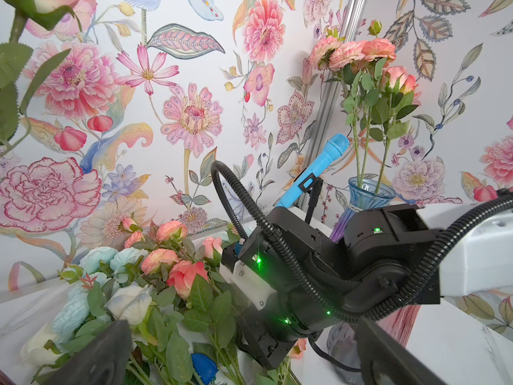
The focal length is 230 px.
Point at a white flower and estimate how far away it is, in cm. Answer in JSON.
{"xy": [130, 300], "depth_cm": 33.4}
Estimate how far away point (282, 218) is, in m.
0.229
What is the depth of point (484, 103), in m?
0.524
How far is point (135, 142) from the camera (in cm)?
45.9
